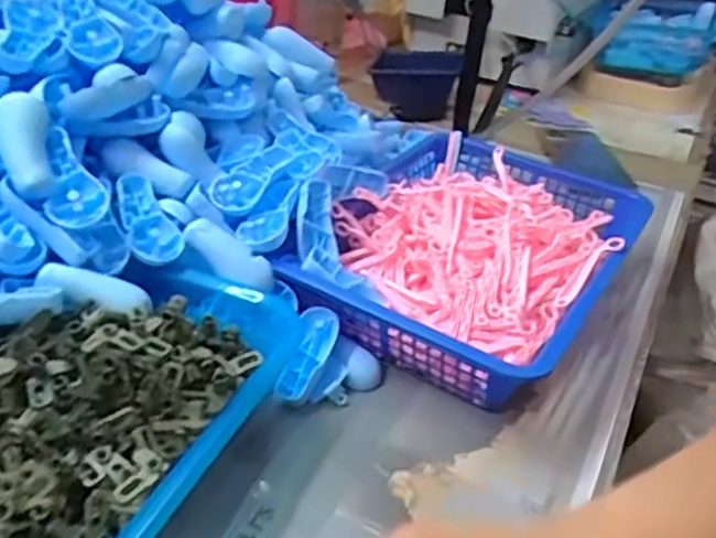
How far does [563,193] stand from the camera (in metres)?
0.632

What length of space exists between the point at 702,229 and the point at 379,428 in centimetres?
81.3

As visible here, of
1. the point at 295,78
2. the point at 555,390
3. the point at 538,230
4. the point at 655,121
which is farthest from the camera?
the point at 655,121

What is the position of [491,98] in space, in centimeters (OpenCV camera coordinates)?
(19.0, -24.2, 99.0)

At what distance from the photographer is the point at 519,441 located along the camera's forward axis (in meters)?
0.443

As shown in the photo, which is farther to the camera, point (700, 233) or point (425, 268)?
point (700, 233)

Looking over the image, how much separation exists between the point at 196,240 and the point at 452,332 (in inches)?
7.10

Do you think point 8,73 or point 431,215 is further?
point 431,215

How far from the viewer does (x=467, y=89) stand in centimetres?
65.6

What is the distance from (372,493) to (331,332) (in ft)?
0.369

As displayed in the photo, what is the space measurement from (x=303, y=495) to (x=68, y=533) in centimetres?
12.5

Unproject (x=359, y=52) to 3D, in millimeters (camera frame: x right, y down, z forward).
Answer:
(2, -305, 984)

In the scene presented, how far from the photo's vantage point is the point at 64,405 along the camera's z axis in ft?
1.162

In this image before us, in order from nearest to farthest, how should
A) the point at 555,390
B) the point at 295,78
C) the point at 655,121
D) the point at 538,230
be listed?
1. the point at 555,390
2. the point at 538,230
3. the point at 295,78
4. the point at 655,121

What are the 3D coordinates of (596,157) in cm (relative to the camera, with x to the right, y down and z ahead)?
(27.8, -13.0, 81.2)

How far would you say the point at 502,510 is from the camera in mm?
391

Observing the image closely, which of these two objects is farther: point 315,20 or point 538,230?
point 315,20

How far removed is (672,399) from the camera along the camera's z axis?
1225mm

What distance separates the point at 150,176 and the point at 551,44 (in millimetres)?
621

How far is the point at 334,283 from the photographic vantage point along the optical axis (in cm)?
46.5

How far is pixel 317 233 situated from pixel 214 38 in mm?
194

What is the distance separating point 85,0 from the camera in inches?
19.26

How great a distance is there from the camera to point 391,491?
0.395 meters
